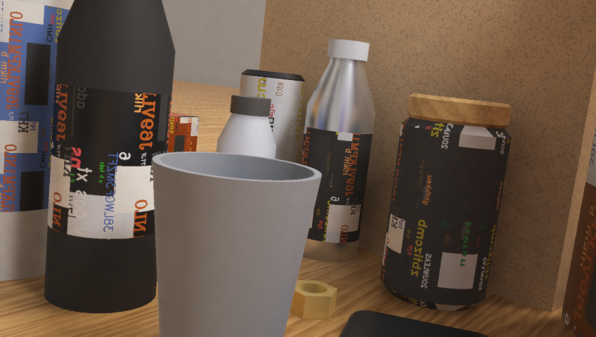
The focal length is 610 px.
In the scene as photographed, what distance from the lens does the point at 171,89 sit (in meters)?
0.326

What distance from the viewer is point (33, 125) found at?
0.339 meters

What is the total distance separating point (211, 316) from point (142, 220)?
0.335 feet

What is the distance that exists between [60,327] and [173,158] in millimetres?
105

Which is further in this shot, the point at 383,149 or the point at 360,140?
the point at 383,149

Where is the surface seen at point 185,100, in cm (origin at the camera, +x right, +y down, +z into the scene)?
(-43.2, -26.0, 233.3)

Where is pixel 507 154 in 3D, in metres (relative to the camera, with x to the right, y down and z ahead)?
(0.128, -0.009, 0.372)

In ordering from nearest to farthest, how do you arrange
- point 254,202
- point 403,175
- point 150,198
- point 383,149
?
point 254,202 < point 150,198 < point 403,175 < point 383,149

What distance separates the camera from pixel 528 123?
400 mm

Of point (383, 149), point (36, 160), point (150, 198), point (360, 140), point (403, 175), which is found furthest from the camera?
point (383, 149)

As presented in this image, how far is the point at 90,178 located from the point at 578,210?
30.0 cm

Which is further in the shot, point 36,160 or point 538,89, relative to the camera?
point 538,89

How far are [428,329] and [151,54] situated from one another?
20.2 cm

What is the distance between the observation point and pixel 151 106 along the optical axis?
310mm

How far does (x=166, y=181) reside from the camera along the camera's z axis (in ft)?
0.756

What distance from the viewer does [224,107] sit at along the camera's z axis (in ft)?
7.253

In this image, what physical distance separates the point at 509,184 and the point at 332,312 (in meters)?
0.154

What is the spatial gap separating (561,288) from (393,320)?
0.462 ft

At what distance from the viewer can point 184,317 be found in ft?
0.779

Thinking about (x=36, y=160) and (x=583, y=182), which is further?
(x=583, y=182)

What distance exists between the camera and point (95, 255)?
0.309 metres

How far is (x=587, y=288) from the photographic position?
34.6 cm

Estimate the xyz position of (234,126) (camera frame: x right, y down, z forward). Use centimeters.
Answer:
(-4.7, -3.1, 44.6)
